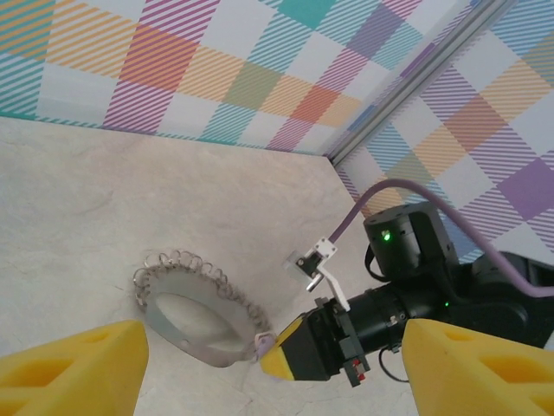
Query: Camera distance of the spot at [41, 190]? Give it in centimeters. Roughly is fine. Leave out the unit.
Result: 40
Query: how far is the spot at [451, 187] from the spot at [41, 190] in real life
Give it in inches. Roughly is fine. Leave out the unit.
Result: 30
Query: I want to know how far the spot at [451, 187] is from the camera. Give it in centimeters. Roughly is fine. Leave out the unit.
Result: 75
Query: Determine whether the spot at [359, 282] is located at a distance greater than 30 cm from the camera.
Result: Yes
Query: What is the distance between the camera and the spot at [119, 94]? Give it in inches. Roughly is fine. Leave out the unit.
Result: 20
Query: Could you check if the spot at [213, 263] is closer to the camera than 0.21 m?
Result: No
